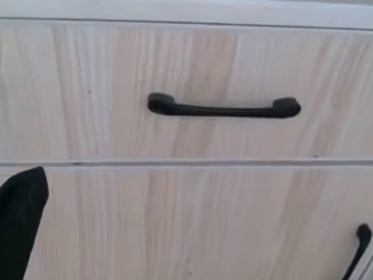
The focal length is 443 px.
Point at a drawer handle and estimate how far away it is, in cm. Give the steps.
Location: (224, 108)
Edge pixels: (147, 103), (300, 109)
Size in the image = sqrt((300 - 147)^2 + (109 - 103)^2) = 153 px
Actual size: about 13.3 cm
Depth = focal length * actual size / size in the image = 443 * 13.3 / 153 = 38.5 cm
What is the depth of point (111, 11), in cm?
32.5
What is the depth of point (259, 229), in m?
0.505
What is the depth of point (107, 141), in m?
0.403
